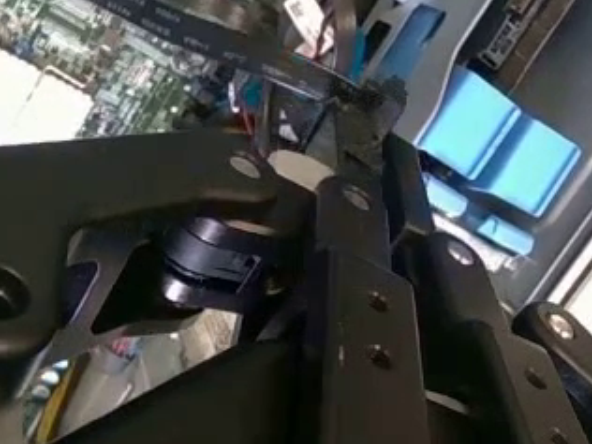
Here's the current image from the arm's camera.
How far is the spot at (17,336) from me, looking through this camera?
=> The camera is separated from the spot at (17,336) by 69 millimetres.
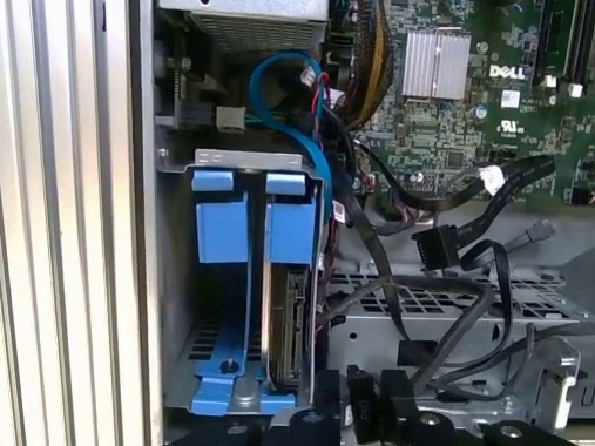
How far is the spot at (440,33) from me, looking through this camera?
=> The camera is separated from the spot at (440,33) by 314 millimetres.
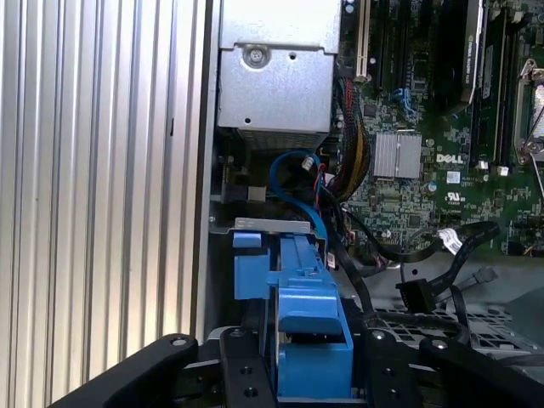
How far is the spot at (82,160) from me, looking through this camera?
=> The camera is separated from the spot at (82,160) by 356 millimetres.
